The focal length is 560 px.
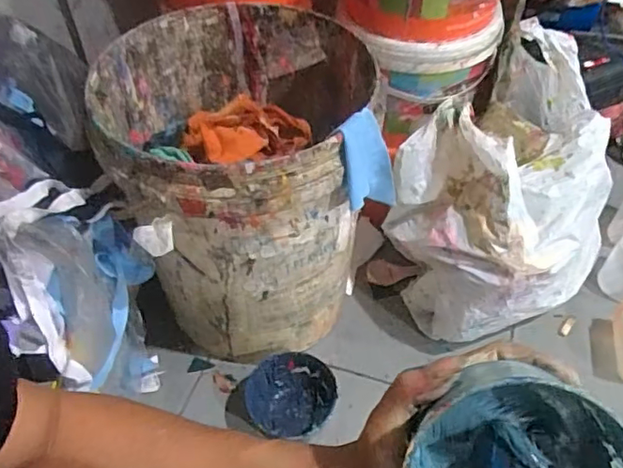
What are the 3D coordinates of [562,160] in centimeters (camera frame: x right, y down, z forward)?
(28.9, -8.4, 66.2)

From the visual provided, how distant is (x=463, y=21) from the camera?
0.696m

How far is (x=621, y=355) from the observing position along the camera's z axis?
74.1 centimetres

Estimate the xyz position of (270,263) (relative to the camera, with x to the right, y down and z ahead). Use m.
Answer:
(-0.045, 0.033, 0.609)

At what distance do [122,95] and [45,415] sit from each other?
1.341 ft

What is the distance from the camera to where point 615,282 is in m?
0.870

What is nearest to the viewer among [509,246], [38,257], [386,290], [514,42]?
[38,257]

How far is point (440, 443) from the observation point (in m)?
0.311

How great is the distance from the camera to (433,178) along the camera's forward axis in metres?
0.736

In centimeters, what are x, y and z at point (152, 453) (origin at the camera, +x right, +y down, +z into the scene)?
(-10.6, 14.6, 36.5)

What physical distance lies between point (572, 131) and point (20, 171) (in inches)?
24.59

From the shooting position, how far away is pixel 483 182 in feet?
2.264

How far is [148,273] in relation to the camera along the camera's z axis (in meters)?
0.665

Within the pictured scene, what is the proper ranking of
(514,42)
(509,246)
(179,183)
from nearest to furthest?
1. (179,183)
2. (509,246)
3. (514,42)

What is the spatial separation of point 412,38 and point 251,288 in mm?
361

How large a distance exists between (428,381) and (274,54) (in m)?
0.491

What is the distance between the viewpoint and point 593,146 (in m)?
0.653

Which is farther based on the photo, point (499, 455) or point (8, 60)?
point (8, 60)

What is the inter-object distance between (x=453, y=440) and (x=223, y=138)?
0.463 metres

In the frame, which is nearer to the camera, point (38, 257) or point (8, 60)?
point (38, 257)

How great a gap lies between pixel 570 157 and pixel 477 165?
10.2cm

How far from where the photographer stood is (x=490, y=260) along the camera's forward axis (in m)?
0.651

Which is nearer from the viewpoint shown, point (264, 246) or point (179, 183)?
point (179, 183)
